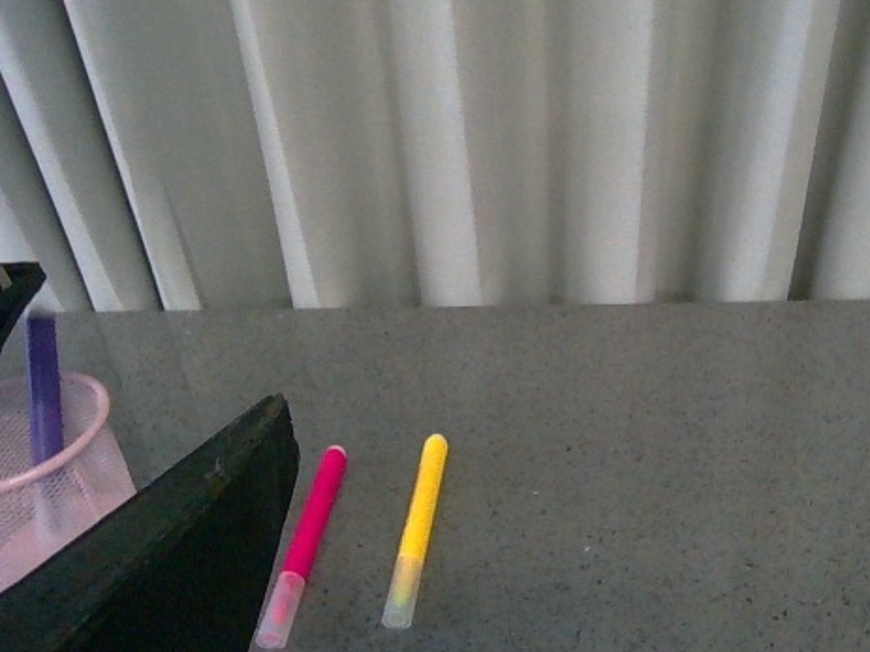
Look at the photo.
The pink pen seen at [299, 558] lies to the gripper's left.
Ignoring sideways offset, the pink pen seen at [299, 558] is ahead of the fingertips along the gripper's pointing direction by 20 centimeters.
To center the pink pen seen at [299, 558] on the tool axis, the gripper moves 14 centimeters to the left and 29 centimeters down.
